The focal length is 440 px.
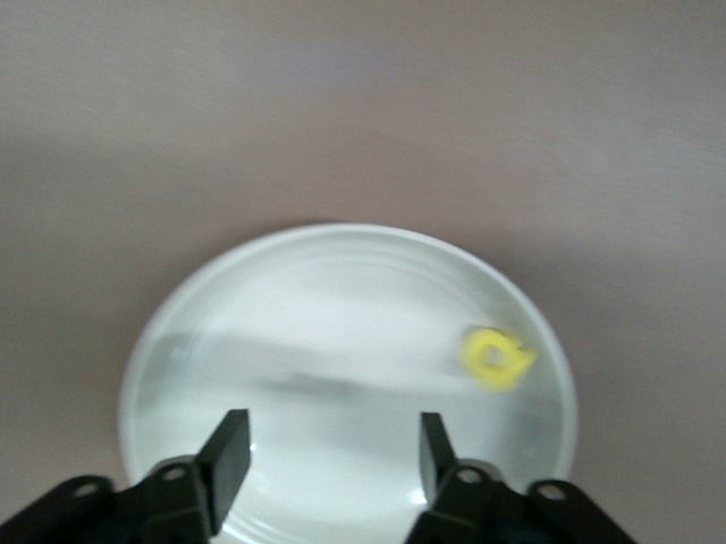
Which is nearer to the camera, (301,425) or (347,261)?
(347,261)

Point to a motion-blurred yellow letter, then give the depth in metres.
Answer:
(498,357), 0.202 metres

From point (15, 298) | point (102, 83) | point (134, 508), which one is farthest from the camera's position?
point (15, 298)

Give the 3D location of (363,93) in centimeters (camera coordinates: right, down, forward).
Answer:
(-0.1, -7.5, 18.2)

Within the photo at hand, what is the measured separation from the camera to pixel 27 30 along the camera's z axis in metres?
0.172

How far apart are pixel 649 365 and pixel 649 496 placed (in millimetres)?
78

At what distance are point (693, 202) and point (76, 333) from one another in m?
0.290

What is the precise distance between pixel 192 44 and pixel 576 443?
0.259m

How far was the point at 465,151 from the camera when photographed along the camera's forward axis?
0.619 ft

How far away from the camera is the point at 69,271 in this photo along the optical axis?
19.6 centimetres

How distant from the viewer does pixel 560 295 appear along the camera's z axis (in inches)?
8.11

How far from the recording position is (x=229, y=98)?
0.592ft

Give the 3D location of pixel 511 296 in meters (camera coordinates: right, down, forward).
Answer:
(0.060, 0.009, 0.181)

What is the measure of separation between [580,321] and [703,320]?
0.202 feet

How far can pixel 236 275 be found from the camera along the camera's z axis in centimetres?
17.9

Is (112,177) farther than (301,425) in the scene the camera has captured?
No

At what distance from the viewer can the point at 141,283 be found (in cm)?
19.8

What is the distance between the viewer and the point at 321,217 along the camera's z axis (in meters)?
0.194
